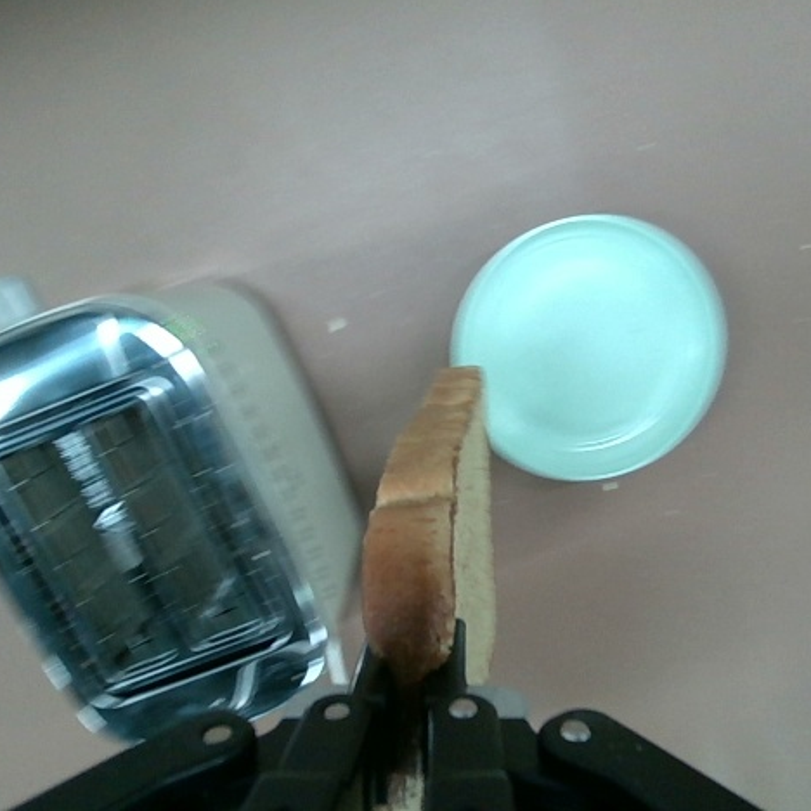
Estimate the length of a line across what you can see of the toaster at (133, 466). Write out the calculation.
True span ≈ 24.5 cm
Endpoints: (58, 309), (256, 722)
Span in pixels = √((256 − 58)² + (722 − 309)²) = 458 px
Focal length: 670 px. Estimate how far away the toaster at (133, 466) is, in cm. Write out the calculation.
Depth = focal length × true span ÷ span in pixels = 670 × 24.5 ÷ 458 = 35.8 cm
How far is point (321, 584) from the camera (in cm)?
36.9
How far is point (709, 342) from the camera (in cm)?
50.4
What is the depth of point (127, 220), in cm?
48.7
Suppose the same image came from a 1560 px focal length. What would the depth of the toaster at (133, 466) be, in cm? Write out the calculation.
Depth = focal length × true span ÷ span in pixels = 1560 × 24.5 ÷ 458 = 83.4 cm
